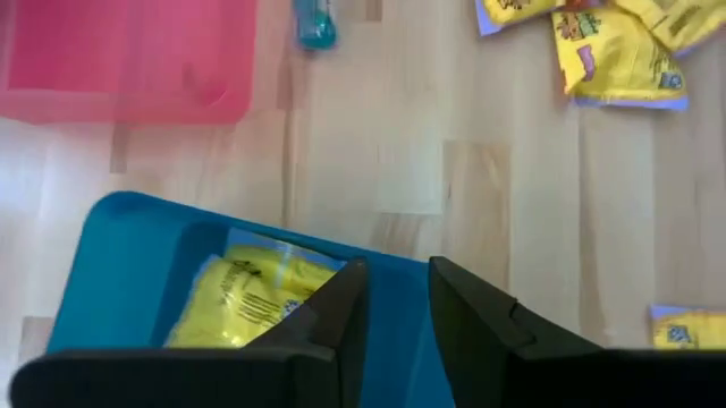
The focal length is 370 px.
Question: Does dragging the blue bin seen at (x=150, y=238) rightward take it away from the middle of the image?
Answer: no

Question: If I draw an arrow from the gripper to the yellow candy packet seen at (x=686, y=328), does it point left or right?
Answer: right

